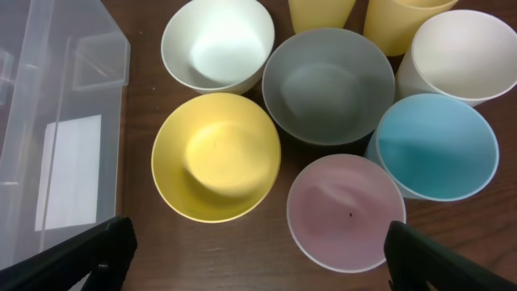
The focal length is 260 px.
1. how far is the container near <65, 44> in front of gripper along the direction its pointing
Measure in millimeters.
261 mm
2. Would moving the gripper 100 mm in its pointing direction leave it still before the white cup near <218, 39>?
yes
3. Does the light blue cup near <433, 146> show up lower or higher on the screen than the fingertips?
higher
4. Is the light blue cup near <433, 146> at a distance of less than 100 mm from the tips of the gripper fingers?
no
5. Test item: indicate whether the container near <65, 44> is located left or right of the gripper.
left
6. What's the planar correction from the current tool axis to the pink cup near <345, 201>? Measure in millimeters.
84 mm right, 82 mm down
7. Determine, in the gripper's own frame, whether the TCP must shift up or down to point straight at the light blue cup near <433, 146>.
down
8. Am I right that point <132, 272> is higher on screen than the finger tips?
no
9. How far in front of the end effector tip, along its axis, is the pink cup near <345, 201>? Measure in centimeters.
13.2 cm
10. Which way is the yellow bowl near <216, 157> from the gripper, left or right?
left
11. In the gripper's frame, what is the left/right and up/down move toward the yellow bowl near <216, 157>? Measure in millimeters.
44 mm left, 57 mm down
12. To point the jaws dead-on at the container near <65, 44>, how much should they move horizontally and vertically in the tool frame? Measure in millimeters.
232 mm left, 50 mm up
